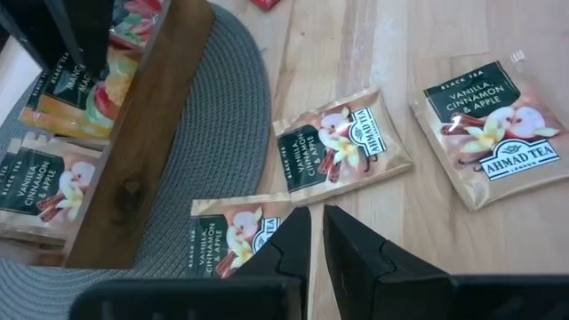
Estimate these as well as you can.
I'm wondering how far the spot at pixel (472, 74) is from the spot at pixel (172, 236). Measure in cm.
22.2cm

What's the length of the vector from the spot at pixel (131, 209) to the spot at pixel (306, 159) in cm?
13.4cm

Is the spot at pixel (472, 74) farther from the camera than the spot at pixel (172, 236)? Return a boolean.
false

